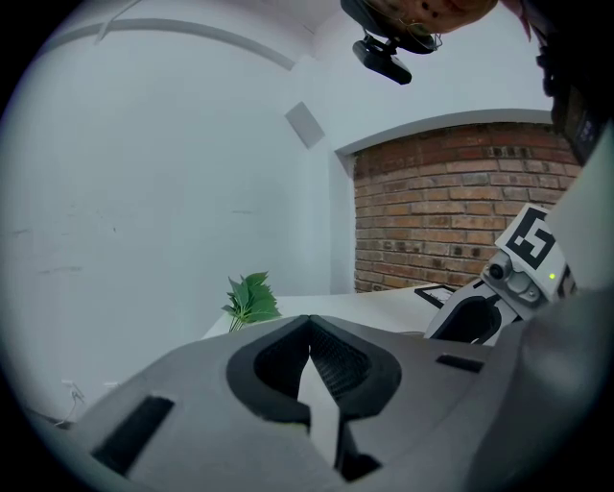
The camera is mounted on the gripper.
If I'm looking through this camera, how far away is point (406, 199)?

59.1 centimeters

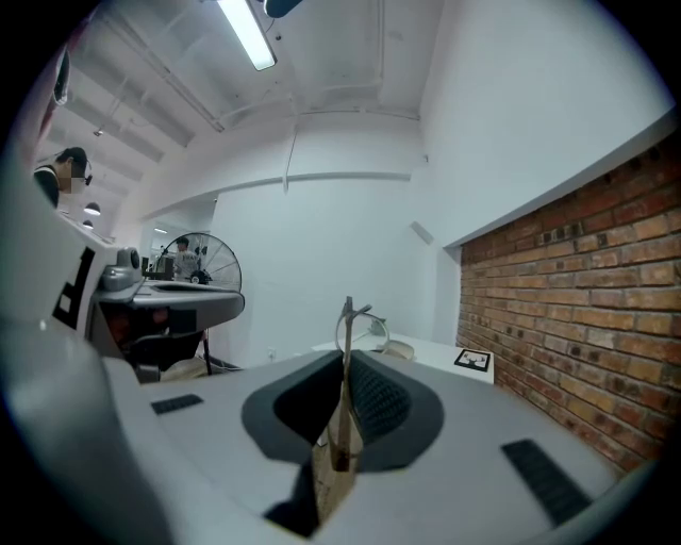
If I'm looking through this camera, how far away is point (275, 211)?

153.9 centimeters

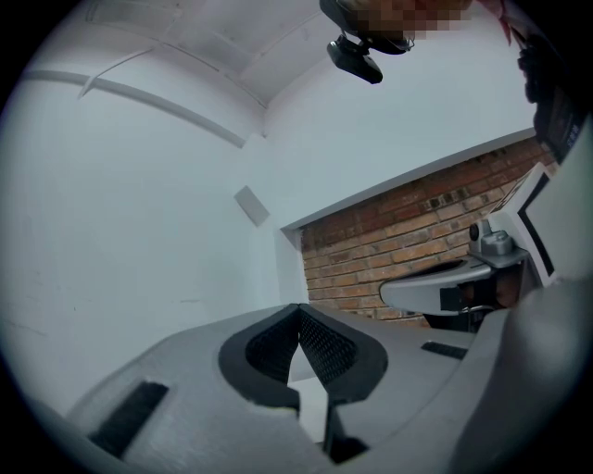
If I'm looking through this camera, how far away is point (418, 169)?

40.2 centimeters

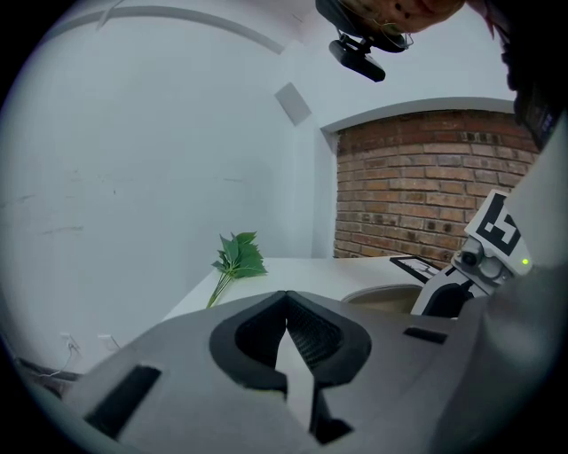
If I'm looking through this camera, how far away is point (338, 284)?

31.9 centimeters

